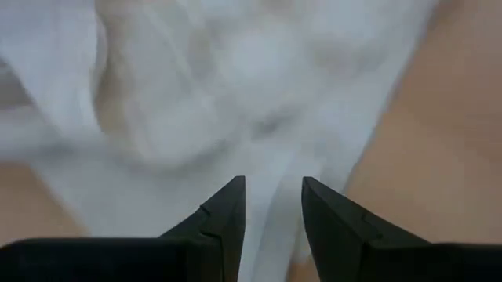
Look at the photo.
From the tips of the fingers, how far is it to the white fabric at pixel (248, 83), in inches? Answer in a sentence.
It measures 3.6 inches.
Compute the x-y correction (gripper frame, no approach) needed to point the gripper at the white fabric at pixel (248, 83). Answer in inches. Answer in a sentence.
It's 0.5 inches left and 1.3 inches up.
